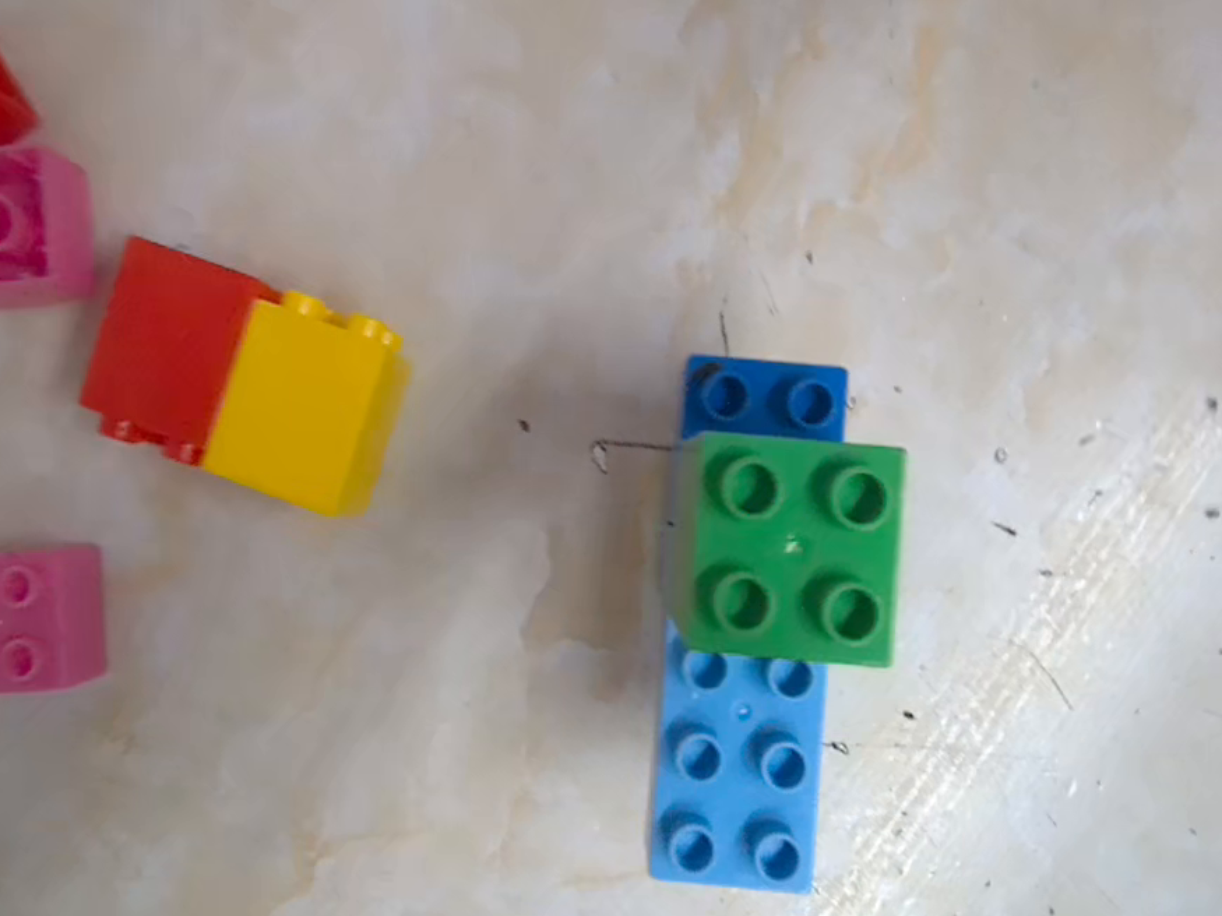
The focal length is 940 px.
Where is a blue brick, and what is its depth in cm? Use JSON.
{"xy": [732, 825], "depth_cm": 18.0}
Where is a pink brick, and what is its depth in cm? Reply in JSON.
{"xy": [24, 598], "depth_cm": 21.8}
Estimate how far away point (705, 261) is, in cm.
23.9
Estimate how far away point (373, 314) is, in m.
0.241
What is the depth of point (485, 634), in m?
0.239
